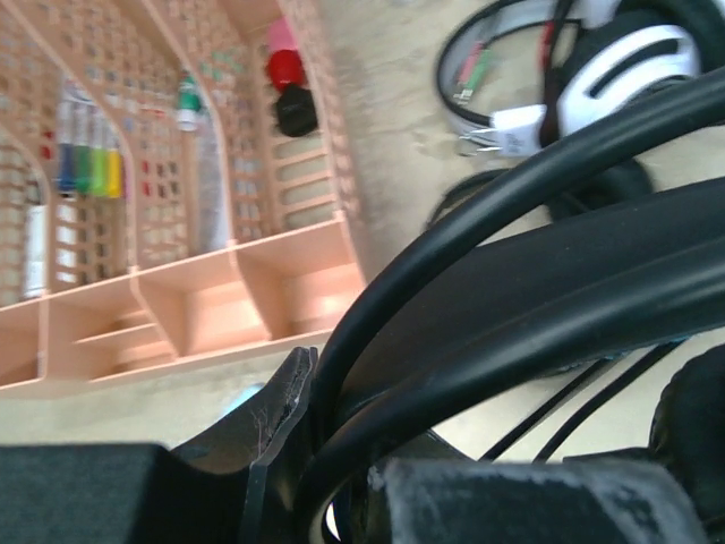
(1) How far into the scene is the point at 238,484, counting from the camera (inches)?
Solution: roughly 1.6 in
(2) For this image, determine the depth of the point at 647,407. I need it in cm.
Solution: roughly 33.0 cm
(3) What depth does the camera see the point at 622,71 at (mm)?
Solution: roughly 302 mm
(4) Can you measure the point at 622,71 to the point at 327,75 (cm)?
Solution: roughly 22.7 cm
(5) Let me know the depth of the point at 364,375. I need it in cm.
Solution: roughly 9.4 cm
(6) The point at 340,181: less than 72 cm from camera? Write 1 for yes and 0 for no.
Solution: 1
